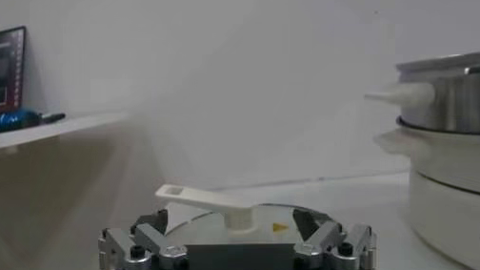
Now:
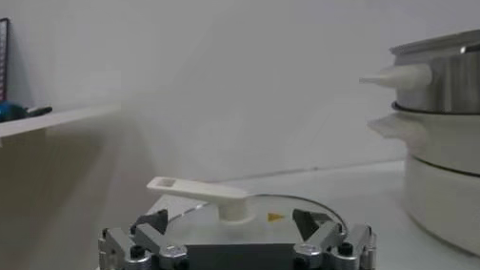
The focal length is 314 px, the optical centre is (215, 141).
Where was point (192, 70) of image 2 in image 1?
[202, 79]
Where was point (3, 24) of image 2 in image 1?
[20, 32]
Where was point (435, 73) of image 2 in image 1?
[439, 93]
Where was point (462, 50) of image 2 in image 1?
[466, 71]
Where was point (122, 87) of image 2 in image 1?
[133, 94]
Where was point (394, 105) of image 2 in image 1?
[399, 120]
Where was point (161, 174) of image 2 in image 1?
[169, 180]
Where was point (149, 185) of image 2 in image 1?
[157, 193]
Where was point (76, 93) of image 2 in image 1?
[88, 99]
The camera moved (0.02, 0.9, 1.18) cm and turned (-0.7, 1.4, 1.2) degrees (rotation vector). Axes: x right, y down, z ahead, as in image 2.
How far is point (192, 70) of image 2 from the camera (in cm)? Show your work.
In image 1: (202, 79)
Lens distortion: small
Without the rotation = (202, 79) rotated by (0.7, -1.4, -1.2) degrees = (193, 75)
Shift in y = 75 - 70 = 5 px, too small to triangulate
Depth: about 66.4 cm
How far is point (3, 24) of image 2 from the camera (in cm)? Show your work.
In image 1: (20, 32)
Lens distortion: small
Without the rotation = (20, 32) rotated by (0.7, -1.4, -1.2) degrees = (6, 30)
Shift in y = 30 - 24 = 6 px, too small to triangulate
Depth: about 68.4 cm
